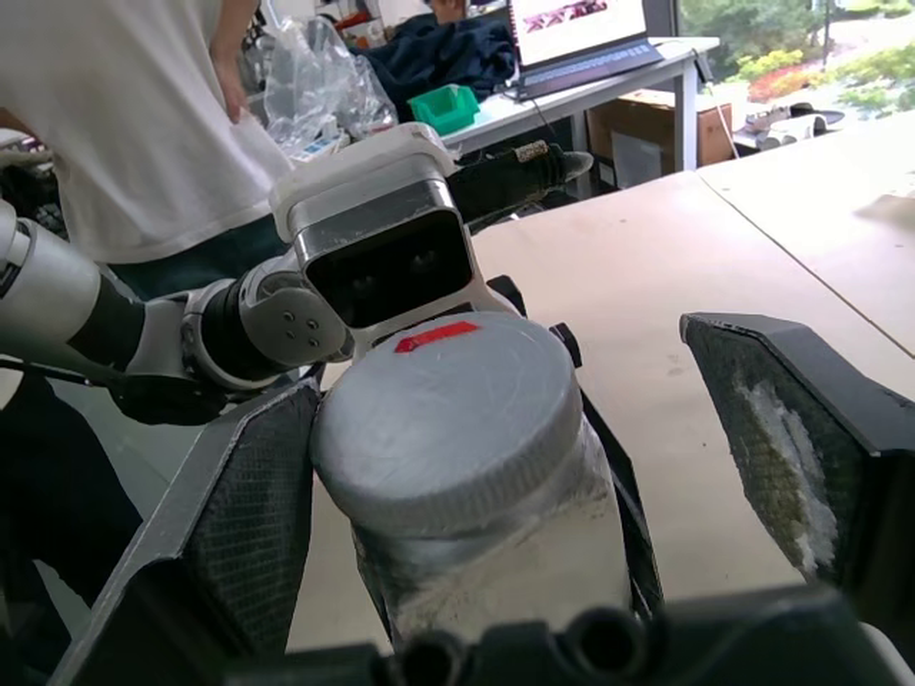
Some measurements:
Can you measure the lid at x=445, y=415 to the white shirt at x=129, y=115? -> 1.094 metres.
Looking at the picture, what's the actual width of the lid at x=445, y=415? -> 0.044 metres.
The lid at x=445, y=415 and the white shirt at x=129, y=115: which of them is farther from the lens? -> The white shirt.
